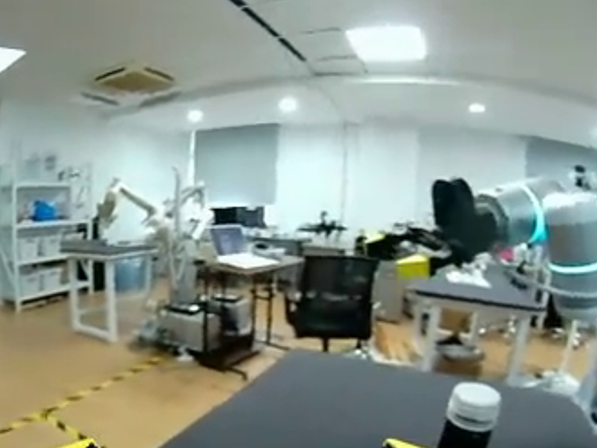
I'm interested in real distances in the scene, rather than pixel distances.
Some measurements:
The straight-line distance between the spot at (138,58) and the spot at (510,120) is 152.2 in.
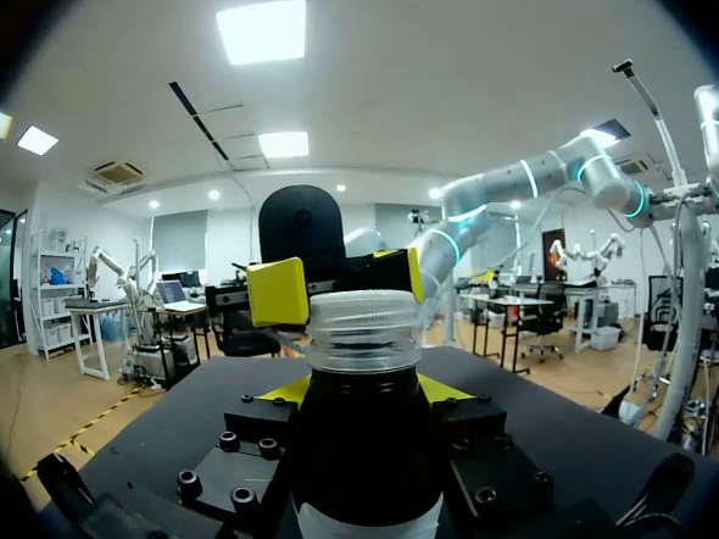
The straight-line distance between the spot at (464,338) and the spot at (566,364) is 74.9 in.
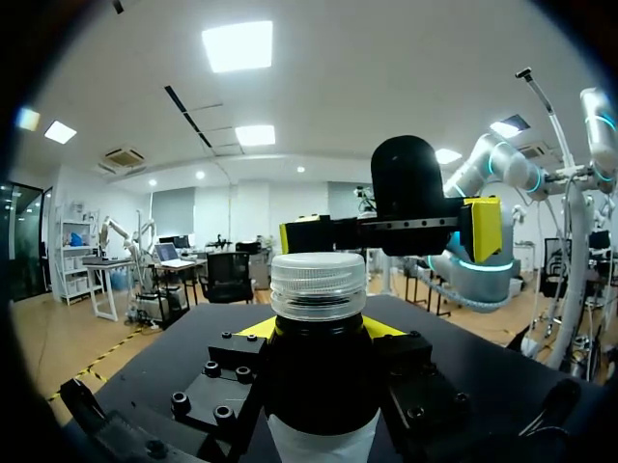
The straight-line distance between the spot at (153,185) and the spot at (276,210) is 125.8 in.
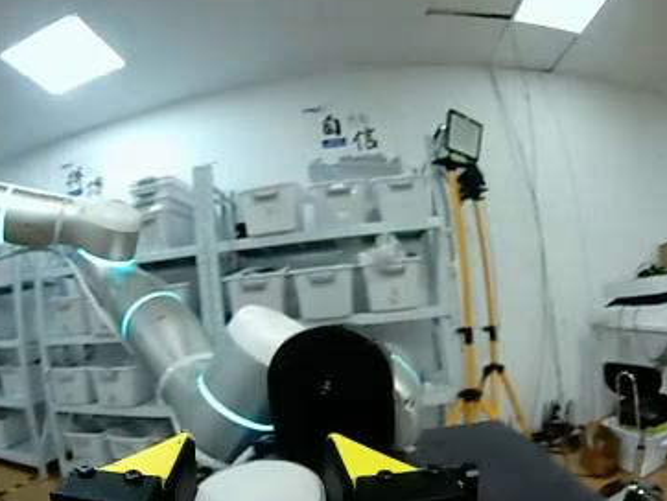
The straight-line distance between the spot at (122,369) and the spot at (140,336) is 58.7 in.
